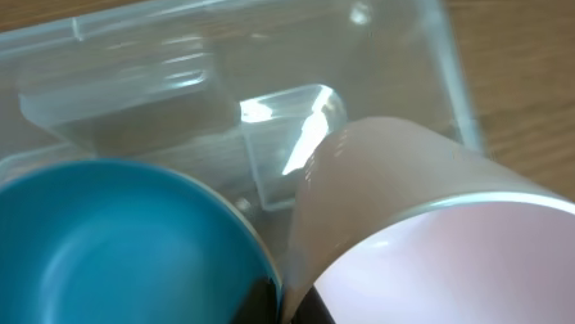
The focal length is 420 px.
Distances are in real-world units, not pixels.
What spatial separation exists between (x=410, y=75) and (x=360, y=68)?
0.037 metres

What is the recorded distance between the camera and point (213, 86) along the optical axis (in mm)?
292

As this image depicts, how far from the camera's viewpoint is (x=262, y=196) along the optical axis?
0.940 feet

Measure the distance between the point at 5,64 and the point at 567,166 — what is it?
343 mm

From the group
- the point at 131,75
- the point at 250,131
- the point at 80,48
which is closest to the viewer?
the point at 80,48

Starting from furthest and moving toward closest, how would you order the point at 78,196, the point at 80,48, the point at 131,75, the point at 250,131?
the point at 250,131 > the point at 78,196 > the point at 131,75 > the point at 80,48

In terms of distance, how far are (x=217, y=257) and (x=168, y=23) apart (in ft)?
0.428

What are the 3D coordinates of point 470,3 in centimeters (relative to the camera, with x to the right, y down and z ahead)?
(13.7, -11.9, 30.7)

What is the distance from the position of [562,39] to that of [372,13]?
145 mm

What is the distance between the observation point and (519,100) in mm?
302

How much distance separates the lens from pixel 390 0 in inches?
11.96

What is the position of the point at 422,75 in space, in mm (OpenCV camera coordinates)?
(98, -63, 300)

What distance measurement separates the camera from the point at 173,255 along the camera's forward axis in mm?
240

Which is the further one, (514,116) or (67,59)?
(514,116)

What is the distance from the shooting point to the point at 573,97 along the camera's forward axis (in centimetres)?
30.4

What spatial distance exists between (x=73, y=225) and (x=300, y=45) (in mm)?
187

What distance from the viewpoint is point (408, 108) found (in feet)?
0.971

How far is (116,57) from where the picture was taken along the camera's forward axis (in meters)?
0.171

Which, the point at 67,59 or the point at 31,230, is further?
the point at 31,230

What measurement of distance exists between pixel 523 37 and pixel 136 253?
1.007 feet

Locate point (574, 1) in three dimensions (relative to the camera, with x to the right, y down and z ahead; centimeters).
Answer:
(21.9, -12.2, 31.1)

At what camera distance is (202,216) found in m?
0.223
